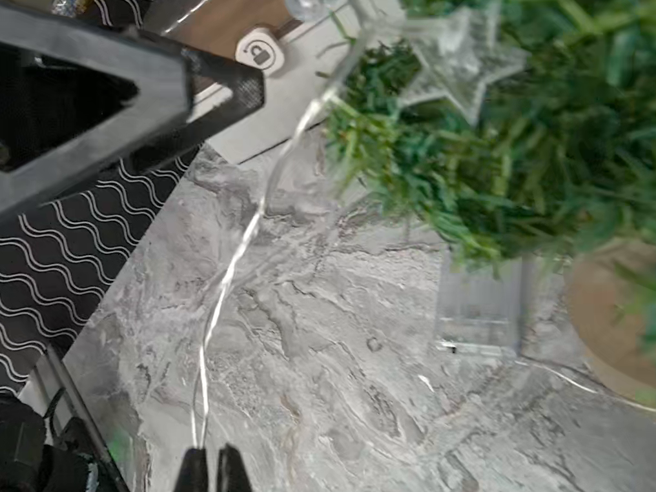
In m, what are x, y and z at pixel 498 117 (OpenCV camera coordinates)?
(0.046, -0.035, 0.138)

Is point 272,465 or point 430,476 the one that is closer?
point 430,476

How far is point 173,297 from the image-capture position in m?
0.568

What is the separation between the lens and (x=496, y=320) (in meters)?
0.352

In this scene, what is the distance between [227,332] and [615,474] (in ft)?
1.094

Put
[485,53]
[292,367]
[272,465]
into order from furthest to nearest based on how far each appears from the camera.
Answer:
1. [292,367]
2. [272,465]
3. [485,53]

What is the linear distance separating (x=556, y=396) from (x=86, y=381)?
55.8 centimetres

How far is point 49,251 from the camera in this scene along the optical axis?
0.636 metres

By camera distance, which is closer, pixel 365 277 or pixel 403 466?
pixel 403 466

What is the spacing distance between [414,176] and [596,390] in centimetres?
23.7

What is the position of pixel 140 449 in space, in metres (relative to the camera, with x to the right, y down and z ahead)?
(-0.212, 0.213, 0.458)

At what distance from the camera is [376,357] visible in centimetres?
38.6

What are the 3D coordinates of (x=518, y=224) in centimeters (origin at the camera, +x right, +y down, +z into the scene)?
(5.7, -0.7, 15.4)

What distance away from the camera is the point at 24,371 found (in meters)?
0.649

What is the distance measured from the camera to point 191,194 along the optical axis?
683mm

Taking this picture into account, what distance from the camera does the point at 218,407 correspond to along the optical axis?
17.14 inches

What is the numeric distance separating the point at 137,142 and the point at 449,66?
0.090 metres

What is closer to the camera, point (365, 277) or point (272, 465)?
point (272, 465)

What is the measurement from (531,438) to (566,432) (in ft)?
0.061

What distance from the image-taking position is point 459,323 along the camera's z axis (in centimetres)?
34.8

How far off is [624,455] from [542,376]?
52mm

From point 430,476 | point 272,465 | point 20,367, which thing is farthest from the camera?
point 20,367

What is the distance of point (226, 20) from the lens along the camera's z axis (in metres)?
0.471
